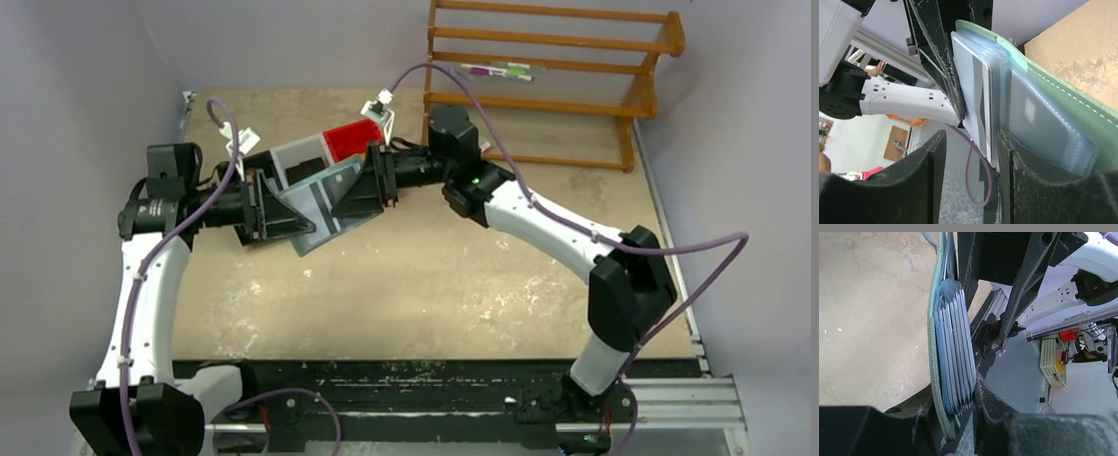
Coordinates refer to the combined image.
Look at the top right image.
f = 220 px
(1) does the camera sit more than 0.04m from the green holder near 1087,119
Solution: Yes.
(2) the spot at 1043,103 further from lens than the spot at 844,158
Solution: No.
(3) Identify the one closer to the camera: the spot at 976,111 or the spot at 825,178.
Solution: The spot at 825,178.
